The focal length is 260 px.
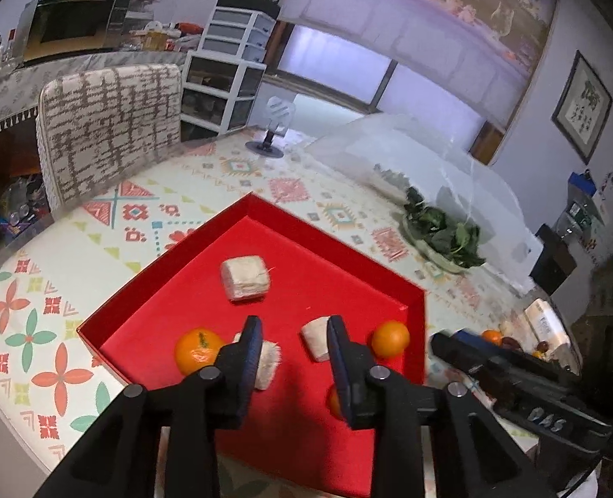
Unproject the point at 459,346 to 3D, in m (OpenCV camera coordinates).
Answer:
(0.094, 0.058, 0.130)

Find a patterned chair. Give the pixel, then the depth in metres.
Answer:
[110, 126], 0.363 metres

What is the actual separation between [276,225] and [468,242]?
1.177 feet

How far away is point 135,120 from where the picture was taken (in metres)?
0.421

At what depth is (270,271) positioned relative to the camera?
0.252 metres

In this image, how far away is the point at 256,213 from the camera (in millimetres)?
294

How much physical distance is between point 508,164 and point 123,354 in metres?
1.817

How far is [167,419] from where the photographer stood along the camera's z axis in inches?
2.39

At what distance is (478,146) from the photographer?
1.248 m

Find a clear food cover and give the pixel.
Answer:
(402, 160)

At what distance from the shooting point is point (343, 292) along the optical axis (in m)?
0.270

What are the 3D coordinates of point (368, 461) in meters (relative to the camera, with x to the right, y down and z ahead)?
(0.048, 0.157, 0.141)

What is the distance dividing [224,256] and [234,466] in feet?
0.604

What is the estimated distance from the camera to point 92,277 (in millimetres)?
164

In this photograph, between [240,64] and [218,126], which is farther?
[218,126]

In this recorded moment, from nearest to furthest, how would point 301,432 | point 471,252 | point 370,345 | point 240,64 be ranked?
point 301,432
point 370,345
point 471,252
point 240,64

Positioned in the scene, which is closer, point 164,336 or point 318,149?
point 164,336

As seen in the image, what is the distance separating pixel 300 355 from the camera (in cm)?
19.4

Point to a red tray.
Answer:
(330, 240)

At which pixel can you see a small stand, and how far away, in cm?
[268,137], 49.4 cm

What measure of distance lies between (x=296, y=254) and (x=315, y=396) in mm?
156
